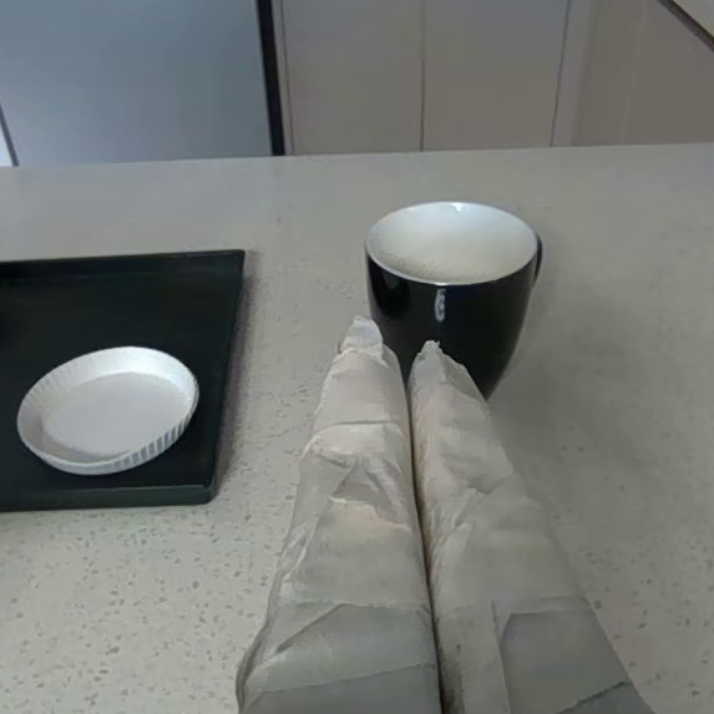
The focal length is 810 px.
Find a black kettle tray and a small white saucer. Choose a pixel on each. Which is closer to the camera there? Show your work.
Black kettle tray: at (157, 304), depth ≈ 52.9 cm
Small white saucer: at (106, 408), depth ≈ 44.6 cm
Depths: 44.6 < 52.9
Closer: small white saucer
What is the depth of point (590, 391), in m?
0.459
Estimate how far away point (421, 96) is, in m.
1.677
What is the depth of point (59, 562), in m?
0.371
